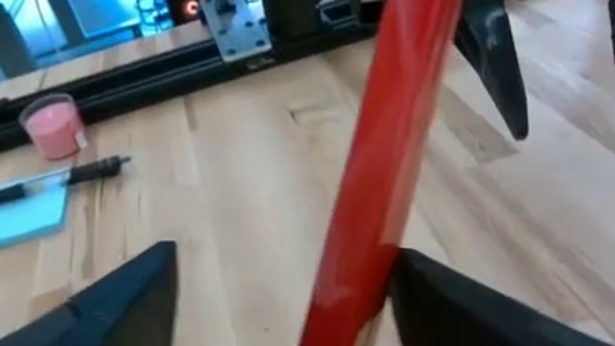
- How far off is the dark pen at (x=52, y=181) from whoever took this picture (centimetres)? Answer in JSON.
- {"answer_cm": 39.4}
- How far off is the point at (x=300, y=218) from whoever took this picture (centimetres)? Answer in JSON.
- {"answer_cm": 33.4}
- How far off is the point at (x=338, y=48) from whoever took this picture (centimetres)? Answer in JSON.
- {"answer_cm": 51.2}
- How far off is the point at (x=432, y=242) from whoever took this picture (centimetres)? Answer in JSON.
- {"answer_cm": 30.6}
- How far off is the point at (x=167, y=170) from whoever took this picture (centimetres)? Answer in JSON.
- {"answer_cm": 39.6}
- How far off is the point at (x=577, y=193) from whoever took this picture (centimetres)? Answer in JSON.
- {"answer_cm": 32.4}
